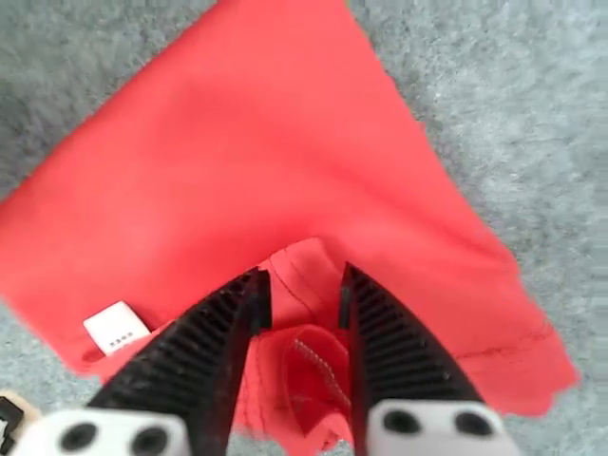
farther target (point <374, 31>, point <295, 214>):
point <295, 214>
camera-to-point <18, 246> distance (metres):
0.159
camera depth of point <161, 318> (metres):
0.179
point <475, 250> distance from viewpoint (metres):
0.158
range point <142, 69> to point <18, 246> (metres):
0.082
